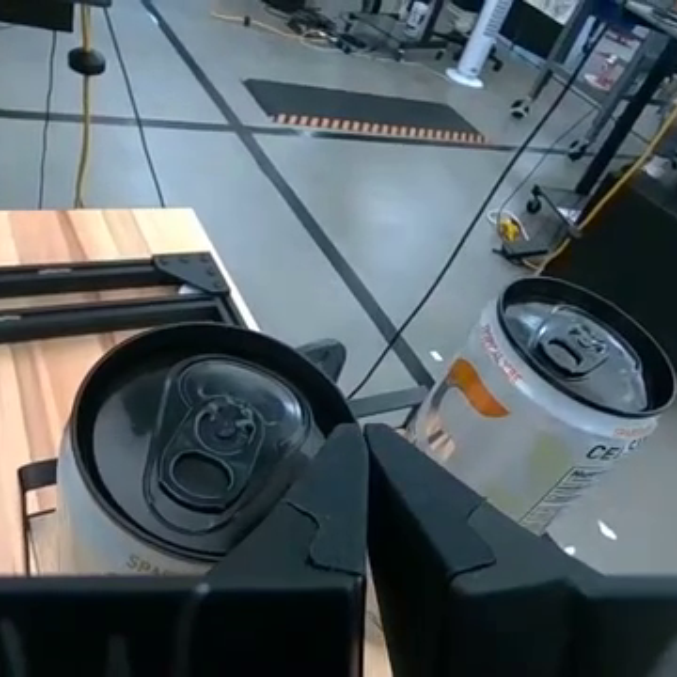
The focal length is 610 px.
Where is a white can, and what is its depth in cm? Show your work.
Pixel: (551, 395)
Endpoints: (469, 339), (621, 456)
Apparent span = sqrt((621 - 469)**2 + (456 - 339)**2) = 192 px
Actual span ~ 5.0 cm
Distance = focal length * actual span / apparent span = 610 * 5.0 / 192 = 15.9 cm
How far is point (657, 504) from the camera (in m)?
1.785
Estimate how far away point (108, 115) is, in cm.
251.6
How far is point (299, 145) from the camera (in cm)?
281.9
